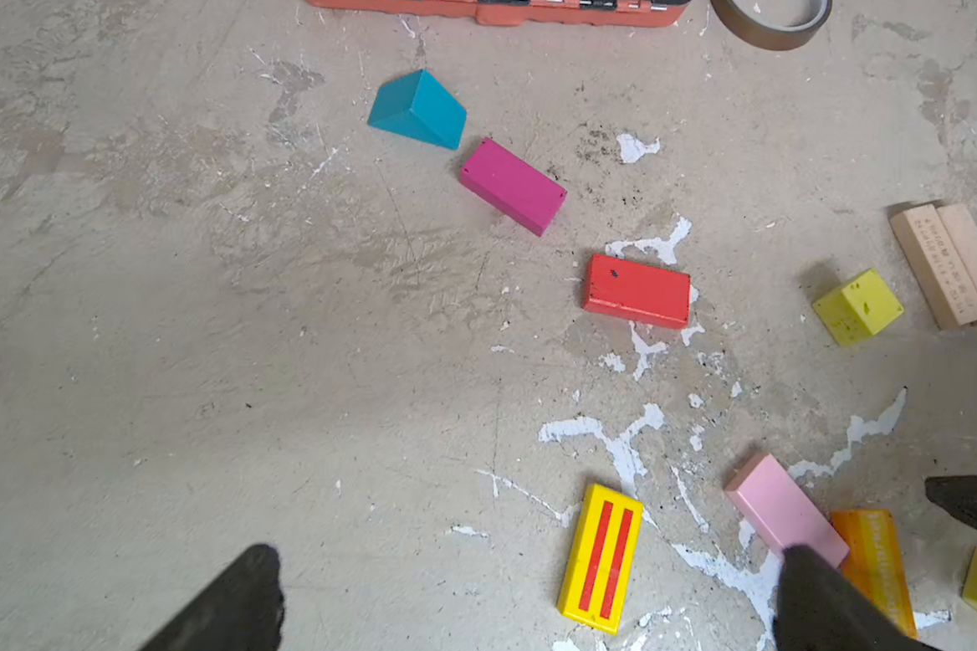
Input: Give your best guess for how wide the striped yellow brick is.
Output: 3.1 cm
